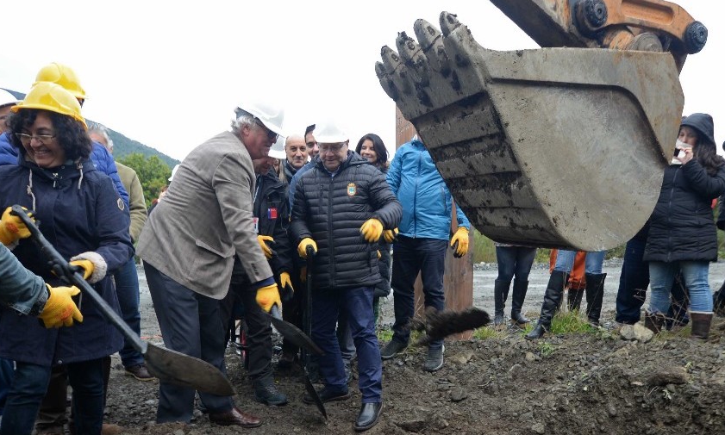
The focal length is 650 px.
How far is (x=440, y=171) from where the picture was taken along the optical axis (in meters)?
3.04

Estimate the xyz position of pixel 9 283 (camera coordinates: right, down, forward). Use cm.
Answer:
(-119, 22, 223)

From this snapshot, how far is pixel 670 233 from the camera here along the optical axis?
4348 mm

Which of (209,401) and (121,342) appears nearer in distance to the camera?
(121,342)

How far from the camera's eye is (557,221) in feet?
8.27

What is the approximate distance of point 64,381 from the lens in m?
3.16

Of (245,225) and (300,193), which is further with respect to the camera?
(300,193)

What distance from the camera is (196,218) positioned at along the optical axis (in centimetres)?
342

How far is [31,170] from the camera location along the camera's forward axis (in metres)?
2.86

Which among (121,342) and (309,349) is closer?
(121,342)

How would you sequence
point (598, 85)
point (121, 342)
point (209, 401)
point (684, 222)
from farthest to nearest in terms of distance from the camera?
point (684, 222) > point (209, 401) > point (121, 342) > point (598, 85)

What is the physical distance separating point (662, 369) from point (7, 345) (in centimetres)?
323

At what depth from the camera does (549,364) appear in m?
4.40

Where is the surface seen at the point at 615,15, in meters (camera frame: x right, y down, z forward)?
(1.07, -0.85, 2.74)

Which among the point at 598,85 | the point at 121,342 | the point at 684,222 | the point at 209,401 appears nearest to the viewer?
the point at 598,85

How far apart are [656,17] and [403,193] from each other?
2.29 meters

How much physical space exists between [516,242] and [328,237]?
153 cm

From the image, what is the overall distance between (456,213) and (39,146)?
3.04 m

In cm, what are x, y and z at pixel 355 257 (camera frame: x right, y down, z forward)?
(-4, 25, 401)

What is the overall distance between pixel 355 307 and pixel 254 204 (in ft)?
3.30

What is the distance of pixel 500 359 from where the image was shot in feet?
15.2

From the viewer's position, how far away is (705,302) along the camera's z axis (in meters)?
4.28

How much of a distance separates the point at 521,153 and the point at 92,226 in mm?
1917
